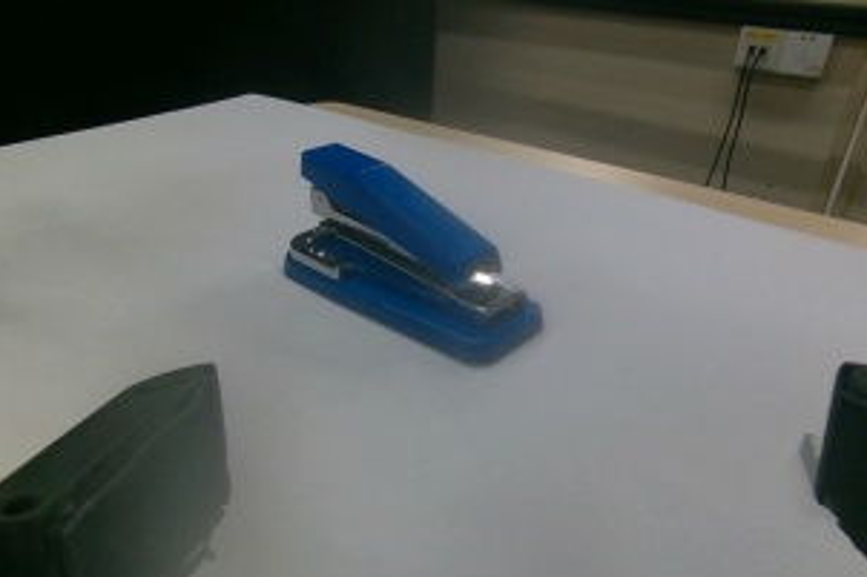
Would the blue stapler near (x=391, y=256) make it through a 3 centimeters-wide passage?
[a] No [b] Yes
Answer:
[a]
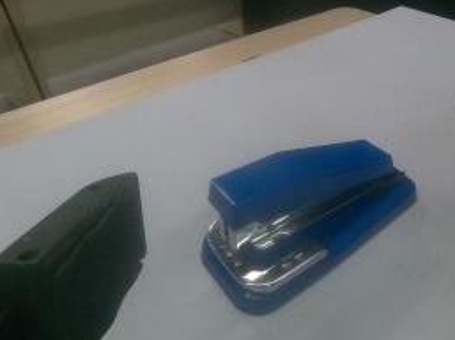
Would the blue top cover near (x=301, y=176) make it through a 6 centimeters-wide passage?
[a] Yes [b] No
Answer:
[a]
